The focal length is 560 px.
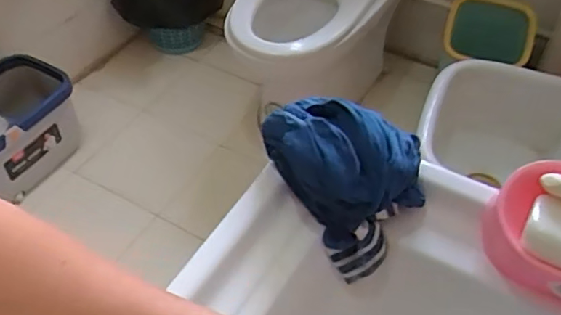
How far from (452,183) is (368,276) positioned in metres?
0.125

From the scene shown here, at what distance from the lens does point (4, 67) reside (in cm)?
161.1

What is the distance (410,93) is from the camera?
1921 mm

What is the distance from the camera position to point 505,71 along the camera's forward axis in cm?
133.7

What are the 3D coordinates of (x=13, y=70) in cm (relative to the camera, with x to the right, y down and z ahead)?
(-76.1, -24.8, 159.2)

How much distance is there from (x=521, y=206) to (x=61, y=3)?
64.21 inches

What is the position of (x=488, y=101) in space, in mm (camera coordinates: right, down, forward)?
(517, -140, 1387)

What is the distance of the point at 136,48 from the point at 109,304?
70.72 inches

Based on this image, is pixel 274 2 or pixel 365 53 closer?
pixel 274 2

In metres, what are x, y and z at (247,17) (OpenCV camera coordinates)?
(-0.098, -0.416, 1.652)

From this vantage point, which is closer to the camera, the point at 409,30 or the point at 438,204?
the point at 438,204

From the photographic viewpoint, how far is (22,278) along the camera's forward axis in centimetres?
31.8

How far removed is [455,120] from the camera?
1.444m

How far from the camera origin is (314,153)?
0.513 meters

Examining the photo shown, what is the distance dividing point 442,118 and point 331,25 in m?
0.379

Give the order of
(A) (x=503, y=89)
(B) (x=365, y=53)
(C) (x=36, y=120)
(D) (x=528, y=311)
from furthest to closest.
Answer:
(B) (x=365, y=53), (C) (x=36, y=120), (A) (x=503, y=89), (D) (x=528, y=311)

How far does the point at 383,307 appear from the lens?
55.4 cm

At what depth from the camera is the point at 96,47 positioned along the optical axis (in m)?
1.958

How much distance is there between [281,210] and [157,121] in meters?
1.328

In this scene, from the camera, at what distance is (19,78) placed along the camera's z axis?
5.172 ft

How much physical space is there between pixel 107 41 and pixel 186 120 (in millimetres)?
450

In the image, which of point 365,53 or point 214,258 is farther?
point 365,53

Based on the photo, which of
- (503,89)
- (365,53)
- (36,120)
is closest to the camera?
(503,89)
